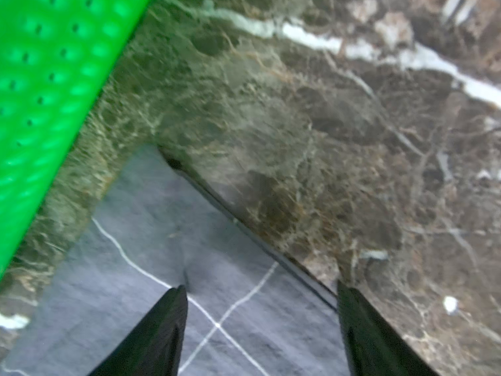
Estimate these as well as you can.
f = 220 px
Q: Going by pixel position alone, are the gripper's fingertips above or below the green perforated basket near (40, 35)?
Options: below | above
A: below
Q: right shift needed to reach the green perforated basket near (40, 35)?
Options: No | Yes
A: No
